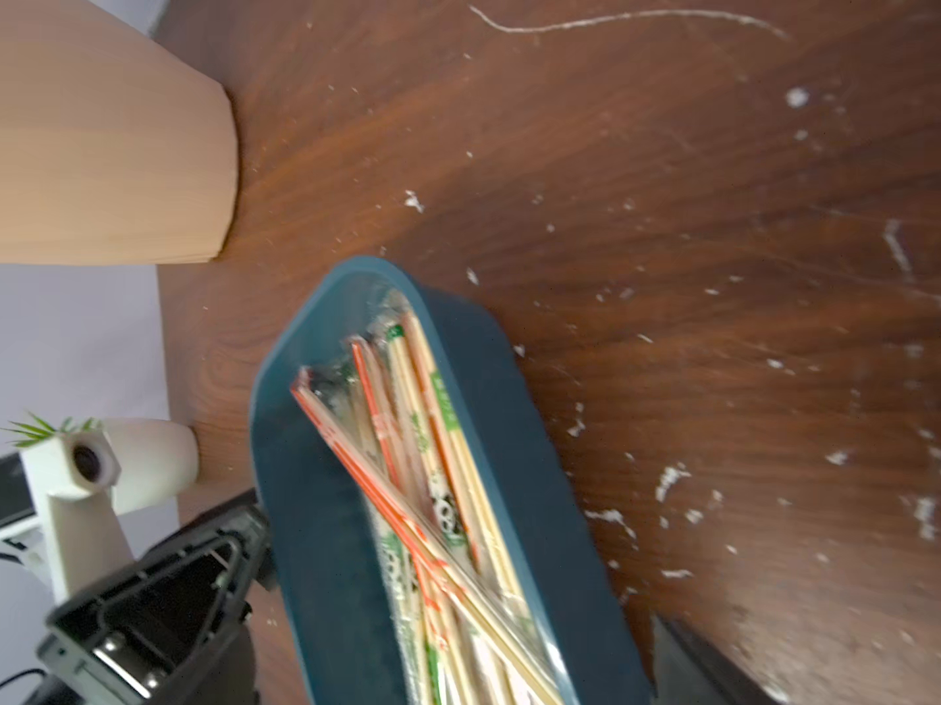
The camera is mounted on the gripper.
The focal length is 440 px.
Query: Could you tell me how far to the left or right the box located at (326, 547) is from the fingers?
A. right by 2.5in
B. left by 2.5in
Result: B.
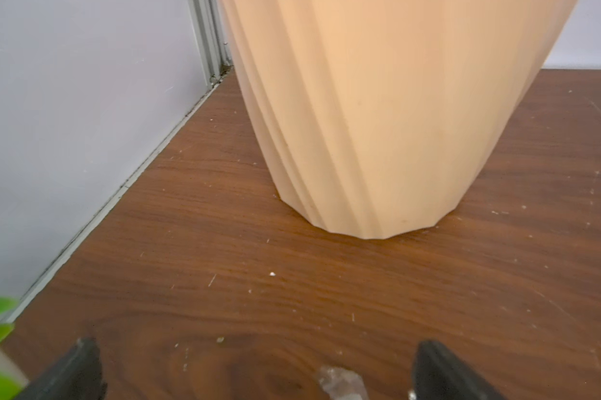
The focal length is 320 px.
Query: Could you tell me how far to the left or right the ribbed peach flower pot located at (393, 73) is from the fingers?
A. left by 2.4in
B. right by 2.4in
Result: B.
